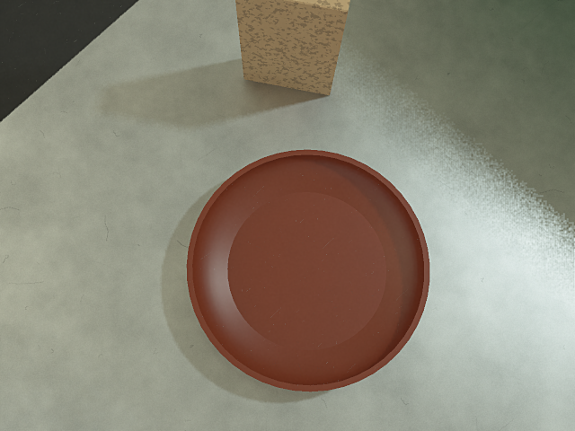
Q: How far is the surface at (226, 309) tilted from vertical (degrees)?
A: 65
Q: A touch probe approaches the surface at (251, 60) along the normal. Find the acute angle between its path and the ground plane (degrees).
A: 0
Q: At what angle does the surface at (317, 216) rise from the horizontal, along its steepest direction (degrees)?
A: 0
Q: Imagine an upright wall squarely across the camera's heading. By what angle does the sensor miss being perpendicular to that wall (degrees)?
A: 14
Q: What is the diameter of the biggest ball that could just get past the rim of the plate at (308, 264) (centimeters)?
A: 18.2
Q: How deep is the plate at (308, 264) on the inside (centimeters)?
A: 2.2
